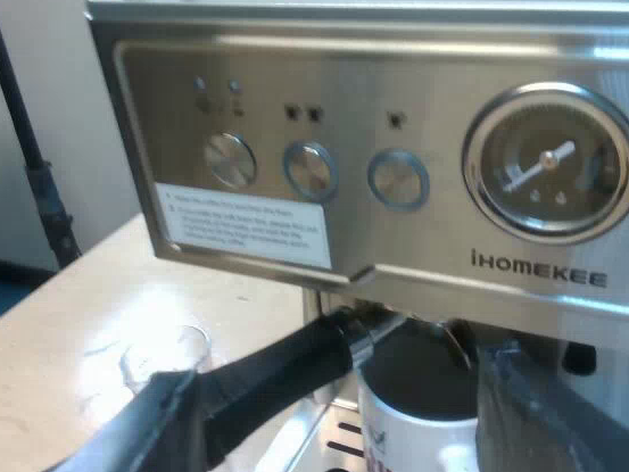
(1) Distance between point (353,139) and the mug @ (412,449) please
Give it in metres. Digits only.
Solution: 0.152
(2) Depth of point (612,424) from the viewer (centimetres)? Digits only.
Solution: 9.3
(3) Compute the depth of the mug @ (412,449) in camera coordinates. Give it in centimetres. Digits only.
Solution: 29.7
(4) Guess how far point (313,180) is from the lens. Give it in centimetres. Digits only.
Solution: 22.4
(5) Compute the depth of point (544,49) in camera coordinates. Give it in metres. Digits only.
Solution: 0.173
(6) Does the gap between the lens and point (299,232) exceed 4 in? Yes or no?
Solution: Yes.
